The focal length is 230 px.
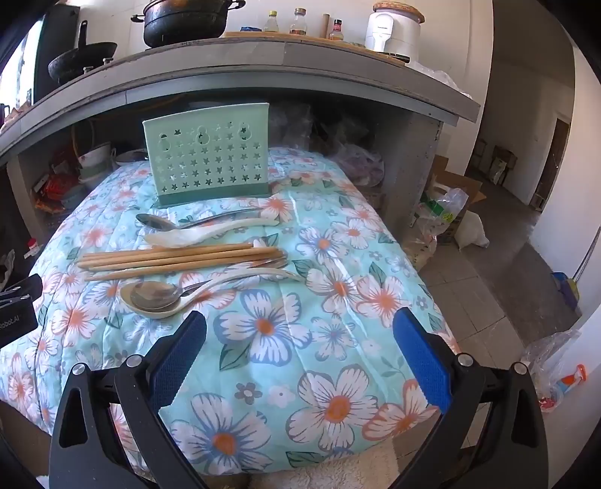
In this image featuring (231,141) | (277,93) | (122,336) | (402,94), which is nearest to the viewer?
(122,336)

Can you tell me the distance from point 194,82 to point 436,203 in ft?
2.946

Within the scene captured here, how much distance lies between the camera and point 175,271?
0.221 meters

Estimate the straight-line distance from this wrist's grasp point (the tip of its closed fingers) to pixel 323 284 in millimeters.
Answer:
107

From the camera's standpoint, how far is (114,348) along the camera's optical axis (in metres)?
0.138

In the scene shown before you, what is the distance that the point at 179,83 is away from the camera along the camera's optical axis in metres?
0.368

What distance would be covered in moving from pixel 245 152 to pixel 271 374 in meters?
0.283

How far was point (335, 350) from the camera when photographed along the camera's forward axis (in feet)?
0.575

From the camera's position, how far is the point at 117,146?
806 millimetres

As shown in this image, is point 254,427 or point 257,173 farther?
point 257,173

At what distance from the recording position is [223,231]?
263mm

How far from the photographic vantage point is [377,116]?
2.186 ft

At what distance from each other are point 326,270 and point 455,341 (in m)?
0.168

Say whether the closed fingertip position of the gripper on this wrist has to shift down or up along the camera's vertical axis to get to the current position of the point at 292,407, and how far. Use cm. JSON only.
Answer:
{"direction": "down", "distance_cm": 7.3}

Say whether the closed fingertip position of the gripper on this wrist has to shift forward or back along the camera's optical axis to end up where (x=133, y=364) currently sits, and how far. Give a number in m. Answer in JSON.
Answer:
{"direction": "back", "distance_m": 0.071}

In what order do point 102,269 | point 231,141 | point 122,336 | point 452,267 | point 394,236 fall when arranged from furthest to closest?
1. point 452,267
2. point 394,236
3. point 231,141
4. point 102,269
5. point 122,336

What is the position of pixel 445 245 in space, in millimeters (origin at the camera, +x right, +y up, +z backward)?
(908, 17, -1217)

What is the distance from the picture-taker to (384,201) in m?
0.738

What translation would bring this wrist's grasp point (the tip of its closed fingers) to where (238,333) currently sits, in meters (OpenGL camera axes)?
(-0.050, -0.033, -0.048)

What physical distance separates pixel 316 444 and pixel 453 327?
0.945m

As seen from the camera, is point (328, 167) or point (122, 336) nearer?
point (122, 336)

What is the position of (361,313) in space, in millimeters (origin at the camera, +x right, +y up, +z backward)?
(62, -63, -213)

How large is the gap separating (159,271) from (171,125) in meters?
0.203

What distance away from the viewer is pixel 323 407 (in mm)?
134

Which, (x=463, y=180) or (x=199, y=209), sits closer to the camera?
(x=199, y=209)

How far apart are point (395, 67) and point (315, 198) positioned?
402mm

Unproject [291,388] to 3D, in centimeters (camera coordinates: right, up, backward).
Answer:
(-0.4, -9.9, -14.3)
